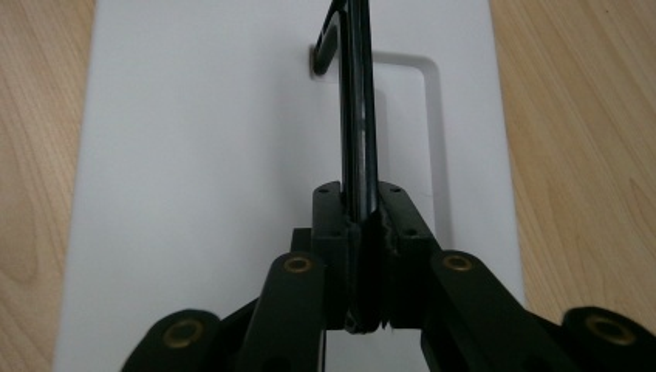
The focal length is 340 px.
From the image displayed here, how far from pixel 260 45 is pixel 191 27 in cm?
3.3

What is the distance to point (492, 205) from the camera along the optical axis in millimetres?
175

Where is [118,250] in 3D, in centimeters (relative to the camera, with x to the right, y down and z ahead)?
(-8.5, 2.6, 13.6)

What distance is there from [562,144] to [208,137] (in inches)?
7.87

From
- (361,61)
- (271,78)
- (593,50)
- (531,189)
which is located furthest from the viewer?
(593,50)

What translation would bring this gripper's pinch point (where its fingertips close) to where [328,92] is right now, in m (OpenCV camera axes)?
(-0.008, -0.055, 0.054)

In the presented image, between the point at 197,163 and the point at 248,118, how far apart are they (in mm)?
31

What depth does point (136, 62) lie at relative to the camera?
0.149 meters

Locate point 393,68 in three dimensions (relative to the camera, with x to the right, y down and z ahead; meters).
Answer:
(0.035, -0.062, 0.177)

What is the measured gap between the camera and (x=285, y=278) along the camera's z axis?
0.067 metres

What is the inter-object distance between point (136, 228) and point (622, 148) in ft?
0.906

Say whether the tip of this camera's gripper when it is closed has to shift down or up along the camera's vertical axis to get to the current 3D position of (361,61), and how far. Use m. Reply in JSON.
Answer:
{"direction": "up", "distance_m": 0.042}

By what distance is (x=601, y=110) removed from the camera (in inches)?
8.28

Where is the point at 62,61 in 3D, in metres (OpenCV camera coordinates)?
(-0.114, -0.054, 0.144)

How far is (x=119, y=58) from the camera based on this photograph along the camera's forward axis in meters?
0.148

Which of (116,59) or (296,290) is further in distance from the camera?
(116,59)

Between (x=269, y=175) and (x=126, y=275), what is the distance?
0.234 feet

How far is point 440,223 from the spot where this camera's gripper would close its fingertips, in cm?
7.4

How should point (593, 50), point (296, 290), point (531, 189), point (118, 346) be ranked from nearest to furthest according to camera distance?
point (296, 290) → point (118, 346) → point (531, 189) → point (593, 50)

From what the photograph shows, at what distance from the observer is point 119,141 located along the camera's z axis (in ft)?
0.469

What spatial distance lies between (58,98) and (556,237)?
0.254 m

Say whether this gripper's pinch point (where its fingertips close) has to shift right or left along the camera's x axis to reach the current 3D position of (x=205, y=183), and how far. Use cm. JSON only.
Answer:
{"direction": "left", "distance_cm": 6.2}

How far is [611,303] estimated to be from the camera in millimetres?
185

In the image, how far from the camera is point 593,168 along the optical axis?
0.658 feet

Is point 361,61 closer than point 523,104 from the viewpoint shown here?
Yes

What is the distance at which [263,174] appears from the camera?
0.153m
